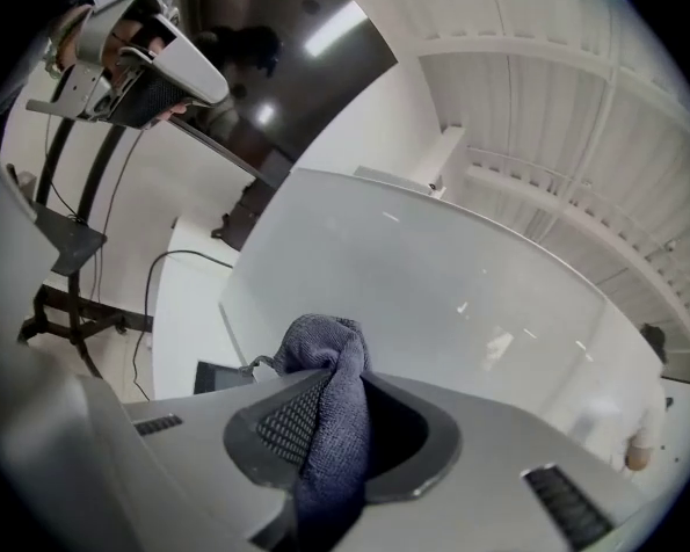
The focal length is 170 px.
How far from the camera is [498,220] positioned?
2240 millimetres

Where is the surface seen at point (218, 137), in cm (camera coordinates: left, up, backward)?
(32.0, 35.4, -31.9)

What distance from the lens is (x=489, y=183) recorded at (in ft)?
5.361

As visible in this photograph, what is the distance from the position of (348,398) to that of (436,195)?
3.040ft

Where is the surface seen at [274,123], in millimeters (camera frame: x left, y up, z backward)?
(196, 425, -378)

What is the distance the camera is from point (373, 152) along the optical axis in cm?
108.9

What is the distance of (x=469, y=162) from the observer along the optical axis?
173.4cm

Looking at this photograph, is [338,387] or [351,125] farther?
[351,125]

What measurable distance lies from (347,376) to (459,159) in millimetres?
2365

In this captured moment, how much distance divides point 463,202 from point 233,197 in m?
3.169

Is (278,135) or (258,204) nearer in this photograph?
(278,135)

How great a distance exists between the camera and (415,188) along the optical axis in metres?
0.818

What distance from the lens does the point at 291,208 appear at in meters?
0.217

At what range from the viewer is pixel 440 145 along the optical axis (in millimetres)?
1445

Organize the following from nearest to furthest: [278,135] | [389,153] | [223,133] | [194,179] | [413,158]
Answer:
[223,133], [278,135], [194,179], [389,153], [413,158]

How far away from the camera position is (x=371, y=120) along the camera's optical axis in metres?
0.928

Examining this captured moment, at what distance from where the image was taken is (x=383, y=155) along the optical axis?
115.8cm

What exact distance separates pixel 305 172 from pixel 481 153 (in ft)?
8.079

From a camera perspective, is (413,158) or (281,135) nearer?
(281,135)

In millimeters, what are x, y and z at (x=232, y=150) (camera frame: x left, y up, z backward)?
(295, 332, -357)

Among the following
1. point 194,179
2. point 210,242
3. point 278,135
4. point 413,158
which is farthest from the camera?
point 413,158

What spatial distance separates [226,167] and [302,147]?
21.17 inches

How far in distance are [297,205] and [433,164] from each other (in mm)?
1823
